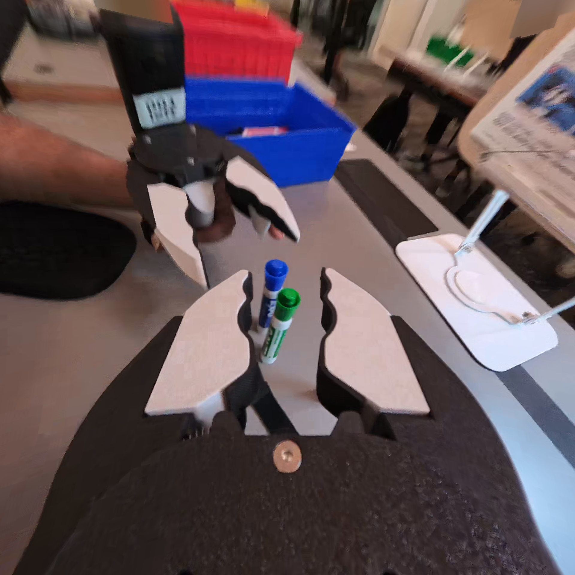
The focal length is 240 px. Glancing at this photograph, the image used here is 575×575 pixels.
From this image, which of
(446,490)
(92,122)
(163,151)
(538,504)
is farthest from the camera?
(92,122)

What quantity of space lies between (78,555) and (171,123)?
0.263m

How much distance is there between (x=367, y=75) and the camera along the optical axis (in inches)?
152.11

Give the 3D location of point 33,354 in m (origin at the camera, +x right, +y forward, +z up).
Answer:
(-0.243, 0.231, -0.064)

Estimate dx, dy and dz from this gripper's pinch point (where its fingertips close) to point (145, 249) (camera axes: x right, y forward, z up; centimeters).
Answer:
(-18.8, 17.7, 4.2)

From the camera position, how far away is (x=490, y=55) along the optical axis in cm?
138.9

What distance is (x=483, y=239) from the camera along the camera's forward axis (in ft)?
5.783

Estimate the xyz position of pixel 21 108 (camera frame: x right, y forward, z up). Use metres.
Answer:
(-0.502, 0.455, 0.337)

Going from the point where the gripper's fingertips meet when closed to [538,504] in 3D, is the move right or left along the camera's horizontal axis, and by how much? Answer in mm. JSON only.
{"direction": "right", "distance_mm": 243}

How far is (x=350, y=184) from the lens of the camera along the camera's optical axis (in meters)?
0.499

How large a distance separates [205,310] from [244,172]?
159 millimetres

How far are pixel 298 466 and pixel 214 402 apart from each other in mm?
27

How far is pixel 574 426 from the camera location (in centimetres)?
28.3

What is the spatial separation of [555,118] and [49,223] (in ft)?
1.862

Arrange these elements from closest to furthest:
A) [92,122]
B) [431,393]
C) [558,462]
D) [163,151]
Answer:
1. [431,393]
2. [163,151]
3. [558,462]
4. [92,122]

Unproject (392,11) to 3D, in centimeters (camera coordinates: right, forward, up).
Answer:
(178.1, 408.2, 466.4)

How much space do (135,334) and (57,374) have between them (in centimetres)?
6.9

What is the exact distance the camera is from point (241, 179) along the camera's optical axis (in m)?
0.206

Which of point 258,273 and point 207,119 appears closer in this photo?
point 258,273

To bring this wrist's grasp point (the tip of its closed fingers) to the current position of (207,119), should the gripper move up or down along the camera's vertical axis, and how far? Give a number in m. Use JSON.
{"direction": "up", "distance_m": 0.318}

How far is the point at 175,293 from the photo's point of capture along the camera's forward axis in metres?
0.292

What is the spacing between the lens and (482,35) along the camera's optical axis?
1383 millimetres

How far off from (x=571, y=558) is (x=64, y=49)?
118.5cm

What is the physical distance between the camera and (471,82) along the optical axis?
143.6cm

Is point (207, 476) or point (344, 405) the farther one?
point (344, 405)

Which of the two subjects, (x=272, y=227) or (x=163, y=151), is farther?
(x=272, y=227)

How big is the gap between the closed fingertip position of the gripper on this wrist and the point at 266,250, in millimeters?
219
